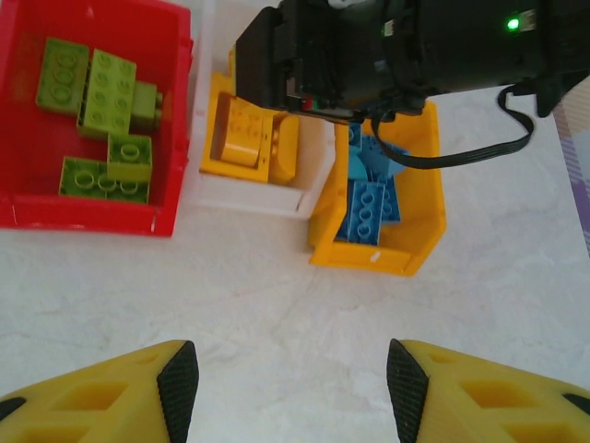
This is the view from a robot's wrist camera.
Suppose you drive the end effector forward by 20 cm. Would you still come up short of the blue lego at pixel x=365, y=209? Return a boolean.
true
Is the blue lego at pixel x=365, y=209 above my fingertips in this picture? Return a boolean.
true
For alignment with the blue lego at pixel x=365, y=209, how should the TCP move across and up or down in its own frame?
7.6 cm right and 7.7 cm down
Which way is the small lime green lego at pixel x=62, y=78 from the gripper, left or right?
left
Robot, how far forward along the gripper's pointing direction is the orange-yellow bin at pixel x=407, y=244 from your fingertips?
~26.0 cm
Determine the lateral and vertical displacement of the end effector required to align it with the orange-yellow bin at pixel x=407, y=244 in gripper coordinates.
12.2 cm right and 11.3 cm down
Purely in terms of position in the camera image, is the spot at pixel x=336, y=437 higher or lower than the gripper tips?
lower
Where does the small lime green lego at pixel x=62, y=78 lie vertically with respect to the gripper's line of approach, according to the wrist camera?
4.9 cm up
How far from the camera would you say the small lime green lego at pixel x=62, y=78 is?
~29.6 cm
